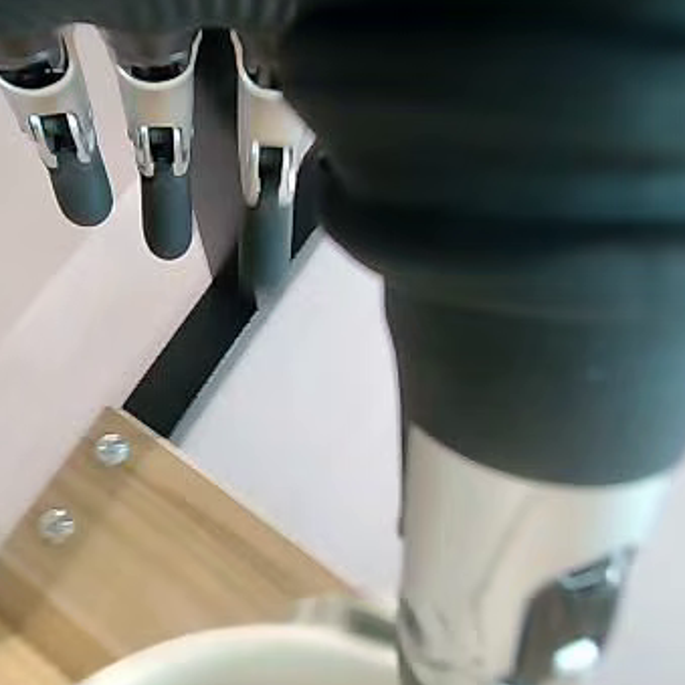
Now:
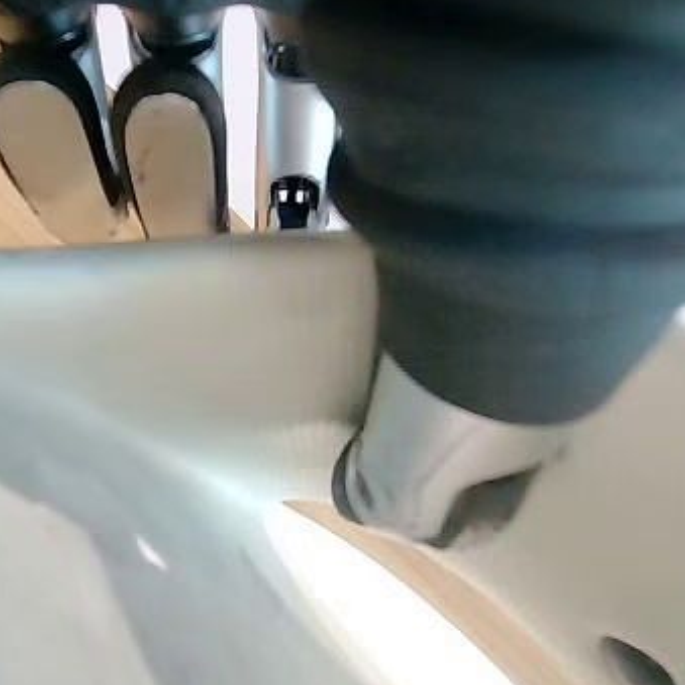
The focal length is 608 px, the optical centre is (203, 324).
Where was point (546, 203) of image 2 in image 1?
on the gripper
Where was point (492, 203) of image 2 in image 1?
on the gripper
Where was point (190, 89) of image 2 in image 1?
moved
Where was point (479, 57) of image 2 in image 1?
on the gripper
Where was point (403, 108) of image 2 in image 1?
on the gripper
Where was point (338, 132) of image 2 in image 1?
on the gripper
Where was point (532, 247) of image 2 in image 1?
on the gripper
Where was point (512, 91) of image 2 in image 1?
on the gripper
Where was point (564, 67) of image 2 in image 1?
on the gripper
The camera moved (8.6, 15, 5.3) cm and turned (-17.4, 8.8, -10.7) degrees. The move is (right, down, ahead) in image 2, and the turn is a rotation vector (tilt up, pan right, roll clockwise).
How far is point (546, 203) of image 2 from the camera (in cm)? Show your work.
Same point in image 1: it moves with the camera, so can't triangulate
Depth ~ 4.5 cm
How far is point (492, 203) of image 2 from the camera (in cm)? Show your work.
Same point in image 1: it moves with the camera, so can't triangulate
Depth ~ 4.7 cm
